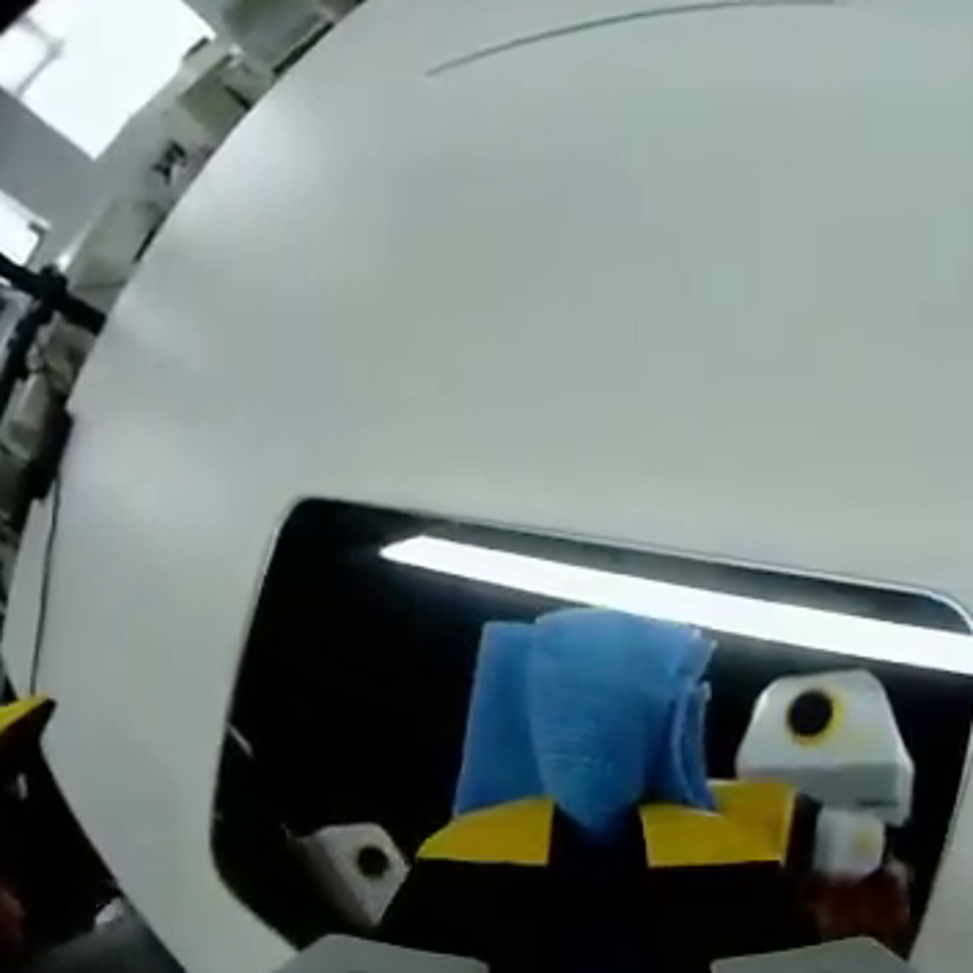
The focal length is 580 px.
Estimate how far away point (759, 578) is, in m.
0.131
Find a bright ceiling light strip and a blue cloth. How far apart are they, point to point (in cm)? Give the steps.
Bright ceiling light strip: at (861, 639), depth ~ 11.7 cm
Blue cloth: at (586, 707), depth ~ 10.6 cm
Gap in the image plane ~ 6.3 cm
Depth gap = 11.7 - 10.6 = 1.1 cm
Straight-line distance = sqrt(gap in the image plane**2 + depth gap**2) = sqrt(6.3**2 + 1.1**2) = 6.4 cm
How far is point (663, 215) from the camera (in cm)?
18.3
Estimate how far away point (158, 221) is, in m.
3.218
